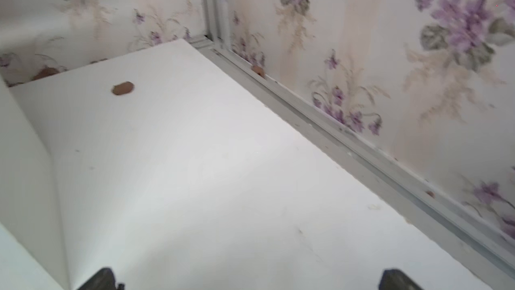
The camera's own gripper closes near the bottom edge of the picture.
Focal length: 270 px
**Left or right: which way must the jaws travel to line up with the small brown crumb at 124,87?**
I'm going with left.

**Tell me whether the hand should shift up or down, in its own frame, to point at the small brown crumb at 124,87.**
Go down.

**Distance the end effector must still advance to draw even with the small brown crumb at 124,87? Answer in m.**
The small brown crumb at 124,87: 0.30 metres.

